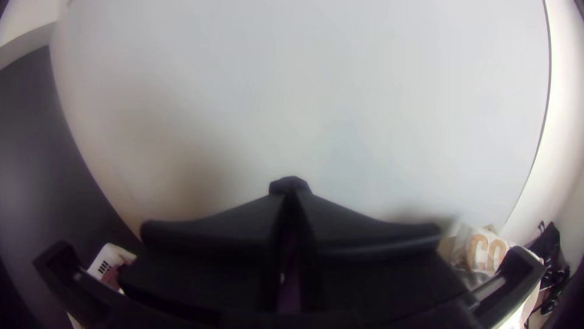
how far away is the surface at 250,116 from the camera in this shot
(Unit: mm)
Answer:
About 491 mm
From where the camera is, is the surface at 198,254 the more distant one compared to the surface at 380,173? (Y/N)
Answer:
N
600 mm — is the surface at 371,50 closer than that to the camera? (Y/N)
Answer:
Y
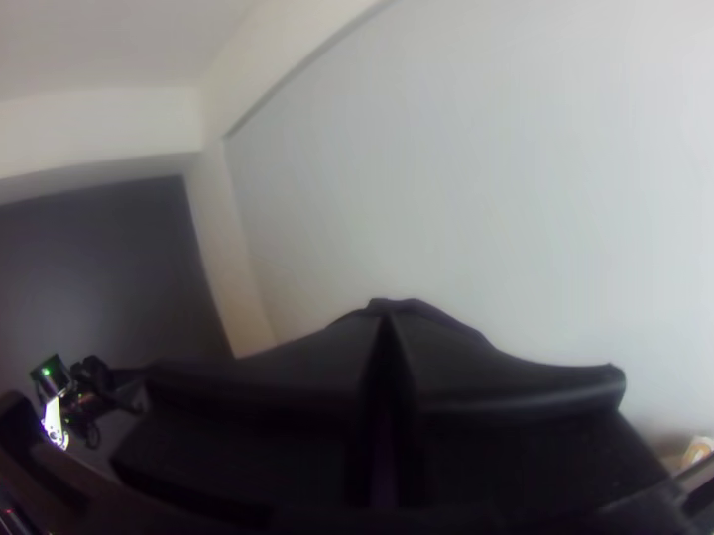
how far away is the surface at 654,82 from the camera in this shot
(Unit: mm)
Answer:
About 372 mm
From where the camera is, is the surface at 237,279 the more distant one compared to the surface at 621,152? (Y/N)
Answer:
Y
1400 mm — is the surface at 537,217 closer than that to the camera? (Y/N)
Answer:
Y
